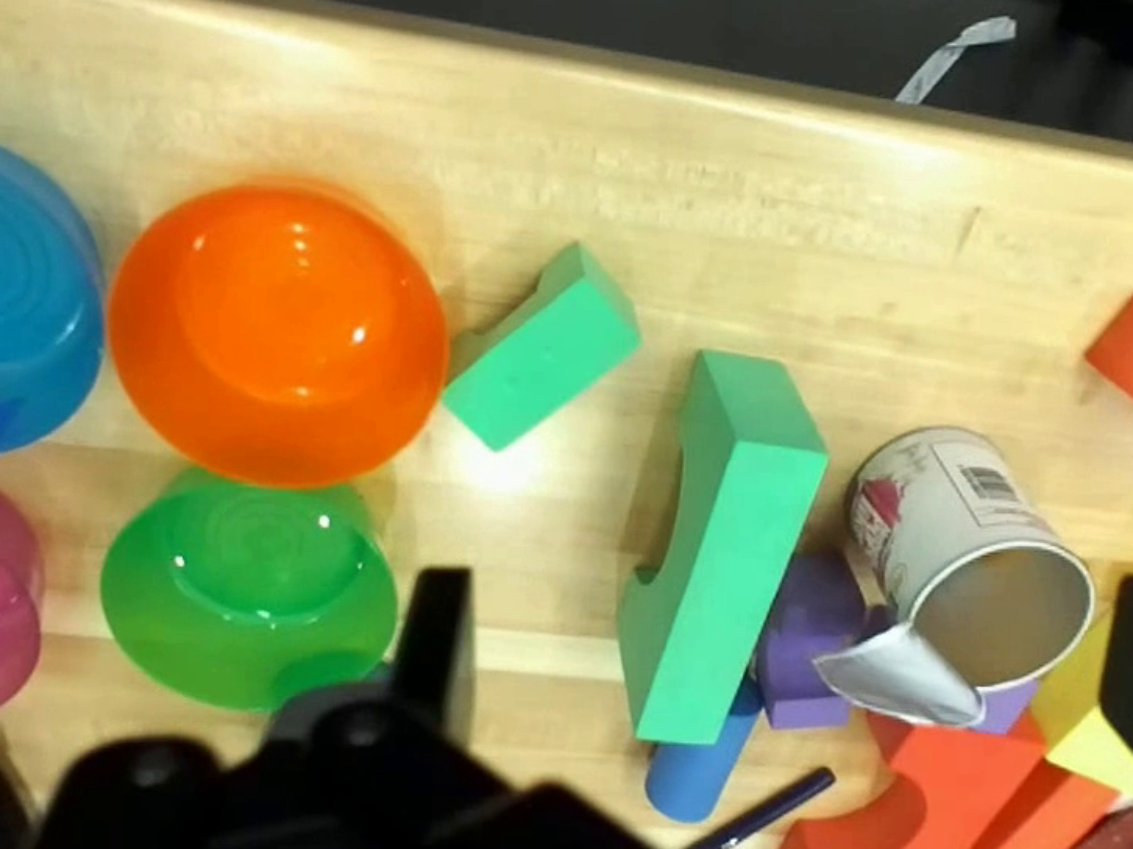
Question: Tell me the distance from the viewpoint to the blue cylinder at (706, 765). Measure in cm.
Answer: About 54.7 cm.

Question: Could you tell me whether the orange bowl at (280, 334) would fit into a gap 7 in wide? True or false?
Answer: True.

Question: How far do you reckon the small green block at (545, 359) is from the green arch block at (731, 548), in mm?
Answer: About 98 mm.

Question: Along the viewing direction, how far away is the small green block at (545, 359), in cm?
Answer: About 41.8 cm.

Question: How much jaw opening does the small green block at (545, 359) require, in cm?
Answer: About 3.9 cm.

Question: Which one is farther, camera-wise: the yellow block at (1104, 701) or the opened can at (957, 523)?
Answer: The opened can.

